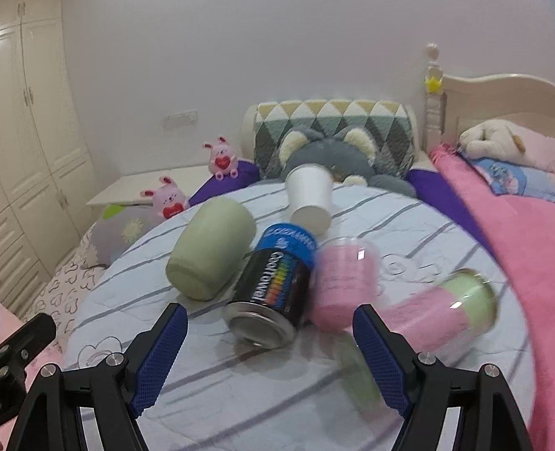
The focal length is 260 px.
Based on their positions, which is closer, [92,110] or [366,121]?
[366,121]

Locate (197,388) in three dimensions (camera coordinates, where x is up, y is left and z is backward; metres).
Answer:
(-0.135, 0.067, -0.175)

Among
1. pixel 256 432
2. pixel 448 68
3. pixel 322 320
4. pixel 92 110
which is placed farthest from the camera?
pixel 92 110

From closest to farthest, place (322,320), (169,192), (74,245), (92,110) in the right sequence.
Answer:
(322,320) → (169,192) → (92,110) → (74,245)

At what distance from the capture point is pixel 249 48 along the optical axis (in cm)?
99.0

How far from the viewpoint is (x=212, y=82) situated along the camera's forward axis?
112.5cm

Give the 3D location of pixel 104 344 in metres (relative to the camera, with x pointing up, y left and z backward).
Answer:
(-0.126, 0.186, -0.207)

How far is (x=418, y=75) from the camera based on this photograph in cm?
87.4

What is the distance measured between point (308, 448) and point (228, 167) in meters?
0.90

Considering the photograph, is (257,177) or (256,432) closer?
(256,432)

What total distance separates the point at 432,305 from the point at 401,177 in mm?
899

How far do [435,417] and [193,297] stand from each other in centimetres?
25.2

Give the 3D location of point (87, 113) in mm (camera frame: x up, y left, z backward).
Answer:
(840, 1356, -1347)

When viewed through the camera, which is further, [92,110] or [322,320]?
[92,110]

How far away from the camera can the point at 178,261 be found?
0.24 m

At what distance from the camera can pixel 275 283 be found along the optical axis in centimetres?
19.8

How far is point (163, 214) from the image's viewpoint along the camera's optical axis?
0.62 m

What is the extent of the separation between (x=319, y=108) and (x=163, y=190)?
2.386 feet

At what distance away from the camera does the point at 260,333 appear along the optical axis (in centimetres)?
19.2

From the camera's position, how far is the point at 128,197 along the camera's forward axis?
4.027 feet

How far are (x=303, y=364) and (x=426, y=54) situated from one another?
4.113 feet

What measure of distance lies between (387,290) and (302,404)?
0.475ft

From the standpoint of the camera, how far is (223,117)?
1.23 metres
